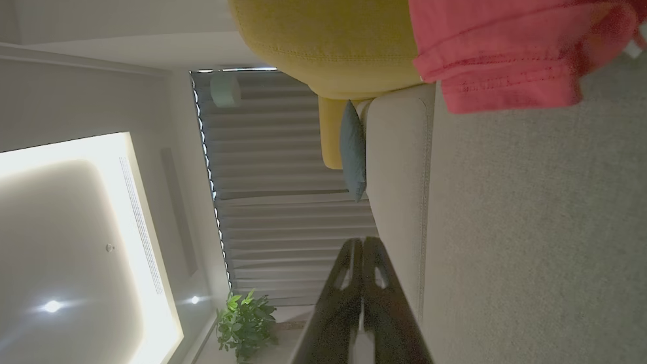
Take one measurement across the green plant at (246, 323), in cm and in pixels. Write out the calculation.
Real span ≈ 75.2 cm
Edges: (219, 347), (268, 304)
Apparent span = √((268 − 219)² + (347 − 304)²) = 65 px
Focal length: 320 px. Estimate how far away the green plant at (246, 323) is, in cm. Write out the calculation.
Distance from the camera = focal length × real span ÷ apparent span = 320 × 75.2 ÷ 65 = 370.2 cm
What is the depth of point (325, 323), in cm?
7.2
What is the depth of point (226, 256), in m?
4.210
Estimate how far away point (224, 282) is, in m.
4.327
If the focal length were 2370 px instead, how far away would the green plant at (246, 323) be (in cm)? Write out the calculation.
Distance from the camera = focal length × real span ÷ apparent span = 2370 × 75.2 ÷ 65 = 2741.9 cm
